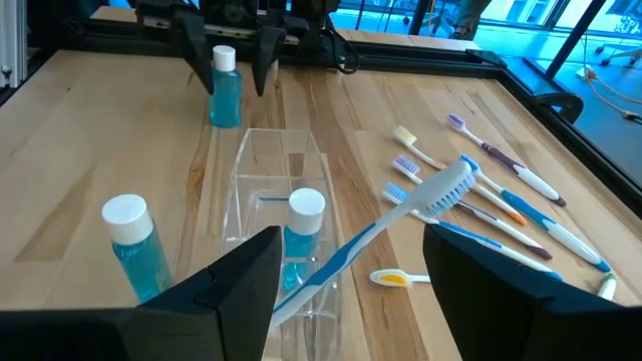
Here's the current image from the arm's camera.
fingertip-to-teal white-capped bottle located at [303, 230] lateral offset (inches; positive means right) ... -1.0
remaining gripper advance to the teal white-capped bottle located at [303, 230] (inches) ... 3.2
